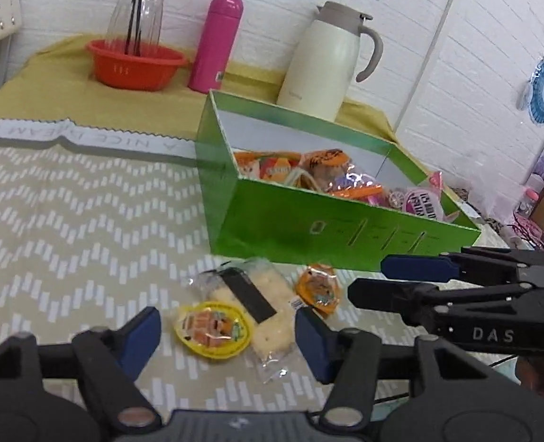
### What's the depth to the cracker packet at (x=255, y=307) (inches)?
8.6 inches

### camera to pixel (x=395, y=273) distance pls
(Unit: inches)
9.7 inches

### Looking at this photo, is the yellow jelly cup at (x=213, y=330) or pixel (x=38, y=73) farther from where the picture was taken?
Pixel (x=38, y=73)

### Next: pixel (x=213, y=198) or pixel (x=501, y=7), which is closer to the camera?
Pixel (x=213, y=198)

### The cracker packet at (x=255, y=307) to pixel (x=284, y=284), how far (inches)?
1.3 inches

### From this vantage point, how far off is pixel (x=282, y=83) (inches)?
29.7 inches

